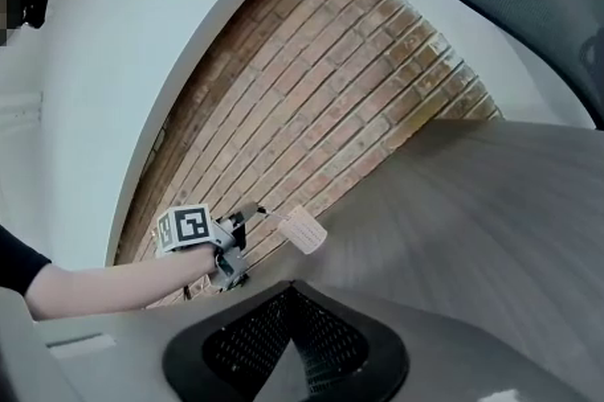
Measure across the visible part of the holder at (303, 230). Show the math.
Real size ≈ 8.3 cm
Edge pixels: (284, 235), (308, 212)
Size in the image = sqrt((308 - 284)^2 + (235 - 212)^2) = 33 px
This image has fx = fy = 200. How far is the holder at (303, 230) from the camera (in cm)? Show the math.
Distance from the camera = focal length * real size / size in the image = 200 * 8.3 / 33 = 50.3 cm
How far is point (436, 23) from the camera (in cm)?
39.7
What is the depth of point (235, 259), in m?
0.345
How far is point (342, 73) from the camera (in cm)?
53.3
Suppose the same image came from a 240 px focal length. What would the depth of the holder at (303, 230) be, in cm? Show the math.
Distance from the camera = focal length * real size / size in the image = 240 * 8.3 / 33 = 60.4 cm
